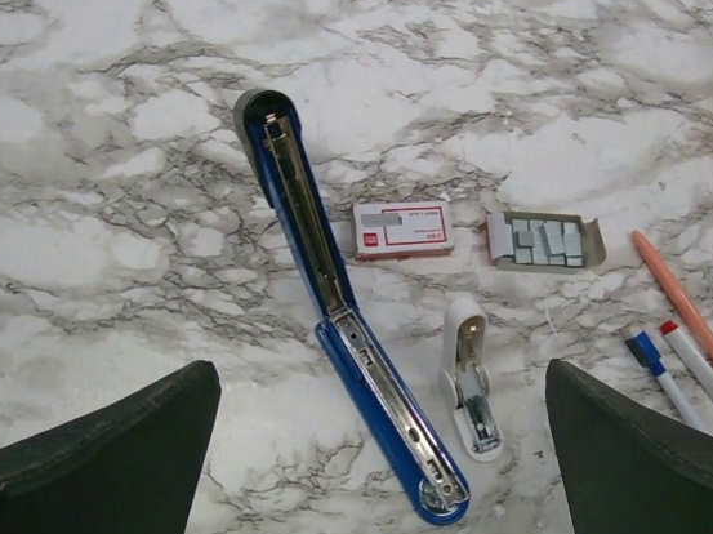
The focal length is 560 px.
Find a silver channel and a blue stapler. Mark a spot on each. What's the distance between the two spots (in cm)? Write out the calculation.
Silver channel: pixel (445, 494), depth: about 33.8 cm
Blue stapler: pixel (267, 121), depth: about 26.6 cm
Gap in the image plane: about 22.2 cm
Depth gap = 33.8 - 26.6 = 7.2 cm
Distance = sqrt(gap in the image plane^2 + depth gap^2) = sqrt(22.2^2 + 7.2^2) = 23.3 cm
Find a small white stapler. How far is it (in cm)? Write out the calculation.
Pixel: (464, 379)
Edge pixels: (438, 384), (487, 377)
Span in the image = sqrt((487 - 438)^2 + (384 - 377)^2) = 49 px
True span: about 3.2 cm
Depth = focal length * true span / span in the image = 560 * 3.2 / 49 = 36.6 cm
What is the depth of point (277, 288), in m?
0.374
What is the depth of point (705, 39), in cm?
50.7
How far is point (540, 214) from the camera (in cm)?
42.0
